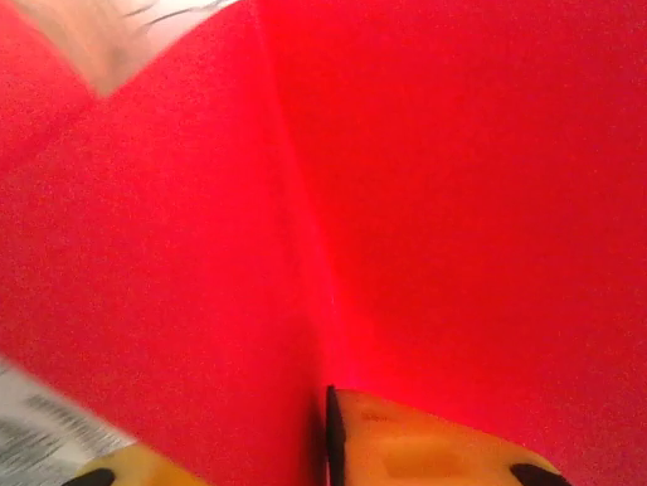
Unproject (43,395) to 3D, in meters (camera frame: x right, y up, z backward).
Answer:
(-0.047, -0.026, -0.081)

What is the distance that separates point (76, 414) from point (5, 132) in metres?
0.050

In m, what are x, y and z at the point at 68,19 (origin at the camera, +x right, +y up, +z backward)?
(-0.038, 0.033, -0.070)

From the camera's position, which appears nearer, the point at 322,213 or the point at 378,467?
the point at 378,467

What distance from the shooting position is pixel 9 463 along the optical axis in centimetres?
8.0

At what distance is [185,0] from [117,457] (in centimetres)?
7.2

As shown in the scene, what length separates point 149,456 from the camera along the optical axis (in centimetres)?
6.7

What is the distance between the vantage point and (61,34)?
70 millimetres

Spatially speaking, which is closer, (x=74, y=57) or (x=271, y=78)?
(x=74, y=57)

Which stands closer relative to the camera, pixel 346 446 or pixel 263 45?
pixel 346 446

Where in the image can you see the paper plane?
(465, 175)

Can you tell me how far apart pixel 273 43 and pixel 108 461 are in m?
0.075

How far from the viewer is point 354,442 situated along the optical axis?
0.233 ft

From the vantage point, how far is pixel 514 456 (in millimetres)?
67

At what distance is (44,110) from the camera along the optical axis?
70 mm

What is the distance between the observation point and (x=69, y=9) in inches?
2.76

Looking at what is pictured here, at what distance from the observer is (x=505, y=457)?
67 millimetres
